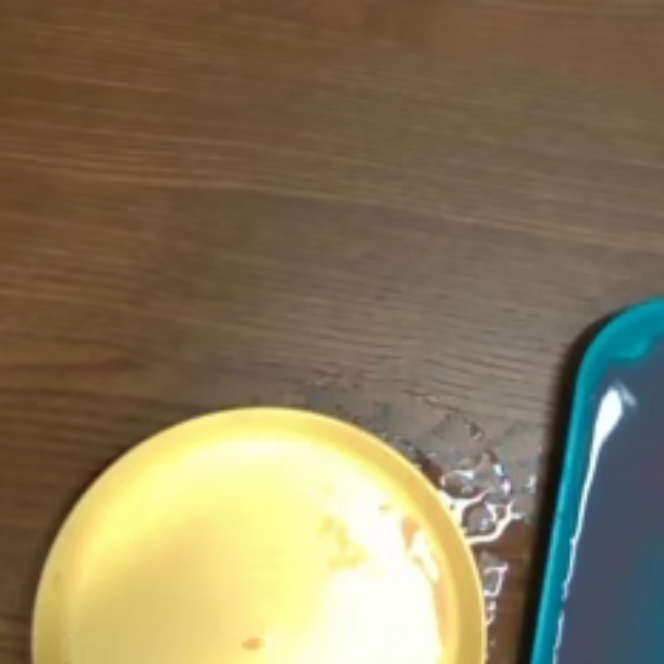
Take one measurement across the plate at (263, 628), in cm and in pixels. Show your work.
True size ≈ 19.2 cm
Opposite edges: (32, 639), (485, 639)
Apparent size = 485 - 32 = 453 px
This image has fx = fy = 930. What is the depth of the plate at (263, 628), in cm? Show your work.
Depth = focal length · true size / apparent size = 930 · 19.2 / 453 = 39.4 cm
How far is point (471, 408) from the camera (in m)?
0.425
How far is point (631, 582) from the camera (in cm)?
41.8
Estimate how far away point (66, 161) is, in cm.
42.6
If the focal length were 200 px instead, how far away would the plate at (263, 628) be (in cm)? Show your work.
Depth = focal length · true size / apparent size = 200 · 19.2 / 453 = 8.5 cm
